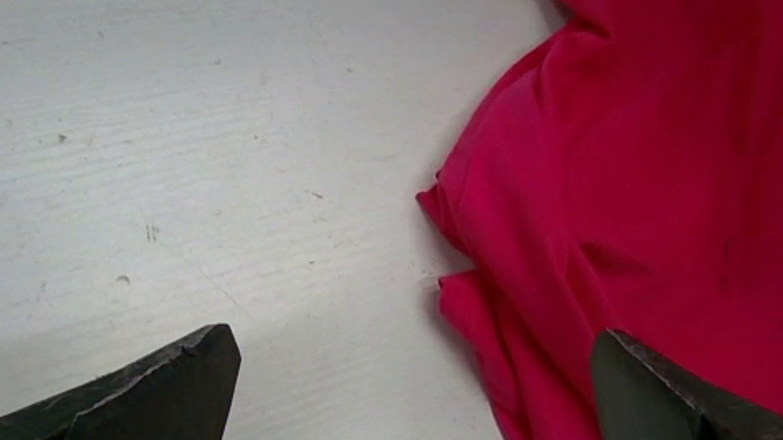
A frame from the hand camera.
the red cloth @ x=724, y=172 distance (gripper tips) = 244 millimeters.
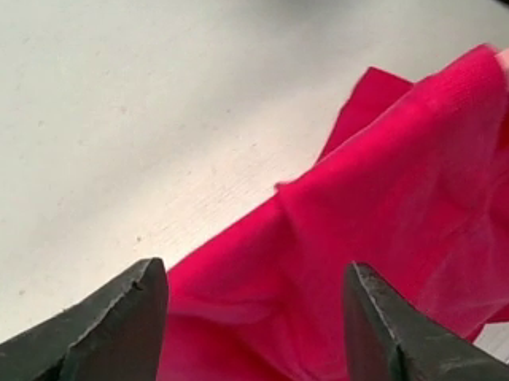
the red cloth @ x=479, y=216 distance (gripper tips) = 116 millimeters.
